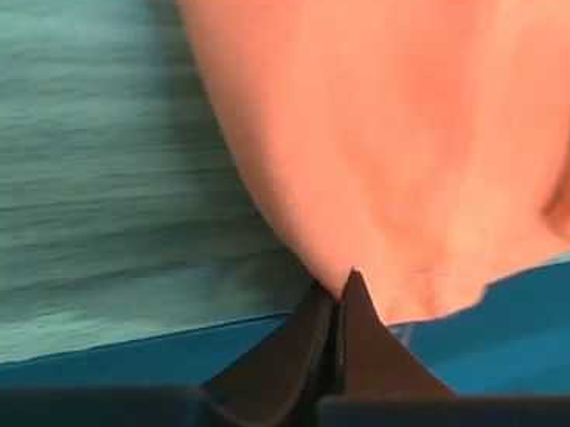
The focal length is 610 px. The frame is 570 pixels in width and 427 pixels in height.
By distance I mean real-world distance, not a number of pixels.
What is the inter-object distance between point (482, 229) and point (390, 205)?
0.036 m

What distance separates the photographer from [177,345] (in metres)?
0.172

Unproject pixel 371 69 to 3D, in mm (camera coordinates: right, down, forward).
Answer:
(20, -34, 140)

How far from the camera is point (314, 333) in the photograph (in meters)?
0.104

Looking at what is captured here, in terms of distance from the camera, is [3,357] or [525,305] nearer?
[3,357]

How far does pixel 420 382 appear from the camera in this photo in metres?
0.080

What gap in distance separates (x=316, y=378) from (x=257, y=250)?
0.256 feet

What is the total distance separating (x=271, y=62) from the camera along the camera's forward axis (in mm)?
126

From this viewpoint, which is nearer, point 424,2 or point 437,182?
point 424,2

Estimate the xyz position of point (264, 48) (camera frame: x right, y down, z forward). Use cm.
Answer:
(-0.4, -3.3, 12.4)

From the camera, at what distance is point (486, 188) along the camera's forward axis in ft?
0.570

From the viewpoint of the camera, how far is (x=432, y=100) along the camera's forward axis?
15.0cm

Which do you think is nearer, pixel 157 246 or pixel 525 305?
pixel 157 246

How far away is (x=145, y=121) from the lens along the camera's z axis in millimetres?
131

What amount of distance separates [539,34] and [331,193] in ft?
0.230

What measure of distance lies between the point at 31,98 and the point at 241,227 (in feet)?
0.187

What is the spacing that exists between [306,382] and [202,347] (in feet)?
0.323

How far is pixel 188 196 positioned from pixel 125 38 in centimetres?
4.0

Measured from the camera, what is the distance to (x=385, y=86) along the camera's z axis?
0.144 m

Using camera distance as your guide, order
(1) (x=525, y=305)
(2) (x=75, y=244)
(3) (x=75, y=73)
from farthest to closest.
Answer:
(1) (x=525, y=305), (2) (x=75, y=244), (3) (x=75, y=73)

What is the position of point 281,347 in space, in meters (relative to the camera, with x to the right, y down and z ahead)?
(0.000, 0.021, 0.097)

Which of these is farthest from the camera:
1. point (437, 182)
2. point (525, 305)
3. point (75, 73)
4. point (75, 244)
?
point (525, 305)

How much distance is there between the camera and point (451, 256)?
6.93 inches
